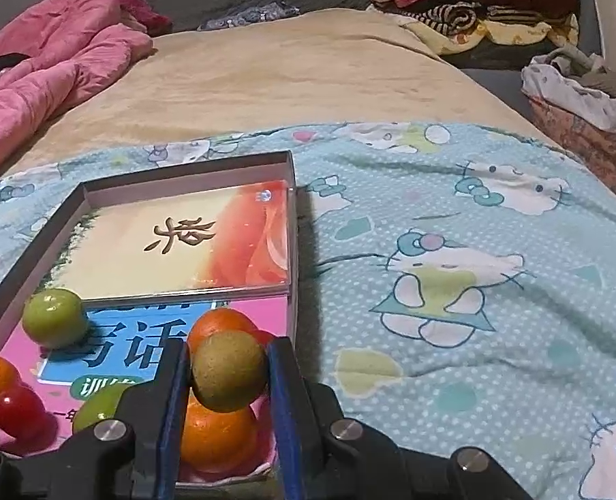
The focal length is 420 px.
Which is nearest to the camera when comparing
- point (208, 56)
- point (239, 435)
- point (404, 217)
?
point (239, 435)

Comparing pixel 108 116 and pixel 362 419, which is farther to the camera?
pixel 108 116

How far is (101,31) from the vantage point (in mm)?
1285

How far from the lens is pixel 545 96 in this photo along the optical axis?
112.8cm

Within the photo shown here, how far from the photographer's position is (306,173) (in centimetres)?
40.9

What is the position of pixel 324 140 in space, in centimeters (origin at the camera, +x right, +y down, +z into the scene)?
(2.0, -11.9, 45.1)

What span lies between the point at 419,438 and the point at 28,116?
2.745 feet

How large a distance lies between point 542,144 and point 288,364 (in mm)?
450

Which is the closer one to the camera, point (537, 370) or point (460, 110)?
point (537, 370)

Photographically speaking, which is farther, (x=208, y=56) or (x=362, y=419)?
(x=208, y=56)

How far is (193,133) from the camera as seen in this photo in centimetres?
53.7

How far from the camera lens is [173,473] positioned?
74 mm

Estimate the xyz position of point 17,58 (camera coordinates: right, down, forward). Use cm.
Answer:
(-102.8, -71.4, 113.4)

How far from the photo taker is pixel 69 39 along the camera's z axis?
1.223 metres

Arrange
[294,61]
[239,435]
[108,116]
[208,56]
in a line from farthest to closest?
[208,56], [294,61], [108,116], [239,435]

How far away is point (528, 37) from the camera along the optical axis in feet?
4.120

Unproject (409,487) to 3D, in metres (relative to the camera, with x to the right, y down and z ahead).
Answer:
(0.020, 0.043, 0.066)

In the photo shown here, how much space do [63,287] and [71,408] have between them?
11.7 centimetres

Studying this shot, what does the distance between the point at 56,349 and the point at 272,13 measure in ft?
5.667

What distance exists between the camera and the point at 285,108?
59.1 centimetres

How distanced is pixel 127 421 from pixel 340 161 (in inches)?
14.46

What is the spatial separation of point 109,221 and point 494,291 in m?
0.325

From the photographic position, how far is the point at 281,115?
0.564 m
